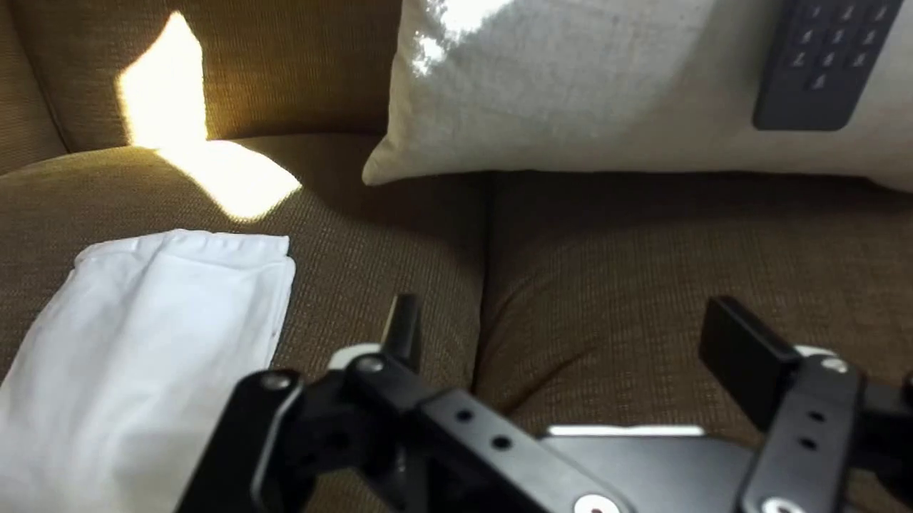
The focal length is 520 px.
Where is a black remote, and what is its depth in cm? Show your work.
Pixel: (820, 67)
Edge pixels: (774, 40), (866, 81)
Apparent size = sqrt((866 - 774)^2 + (81 - 40)^2) = 101 px
Actual size: about 4.7 cm
Distance = focal length * actual size / apparent size = 520 * 4.7 / 101 = 24.2 cm
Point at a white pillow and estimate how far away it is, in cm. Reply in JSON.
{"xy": [605, 85], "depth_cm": 26.9}
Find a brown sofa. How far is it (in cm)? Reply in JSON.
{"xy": [605, 264], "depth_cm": 40.2}
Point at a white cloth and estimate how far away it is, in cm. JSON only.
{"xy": [152, 355], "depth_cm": 32.6}
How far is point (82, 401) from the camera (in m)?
0.310
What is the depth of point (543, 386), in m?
0.358
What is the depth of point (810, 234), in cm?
37.8
